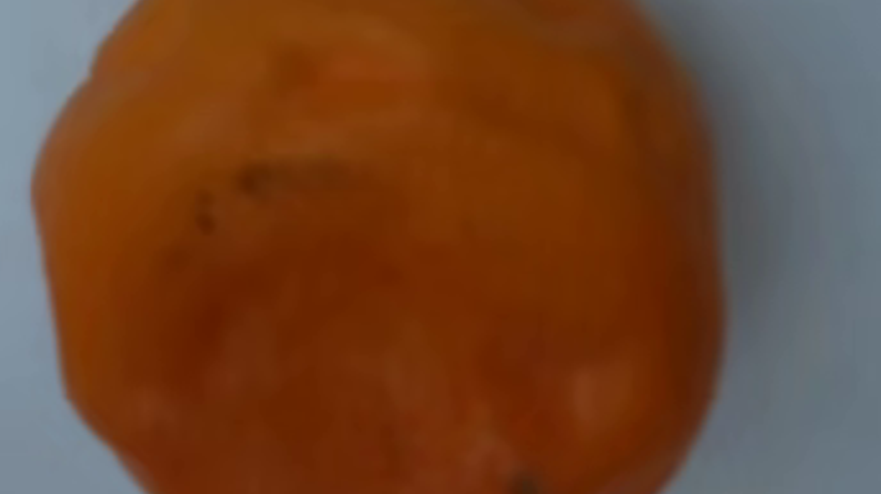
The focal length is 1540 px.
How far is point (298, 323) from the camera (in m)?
0.147
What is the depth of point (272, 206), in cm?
14.3
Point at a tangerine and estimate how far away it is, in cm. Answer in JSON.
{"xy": [385, 249], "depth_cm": 14.3}
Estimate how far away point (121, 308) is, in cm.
15.1
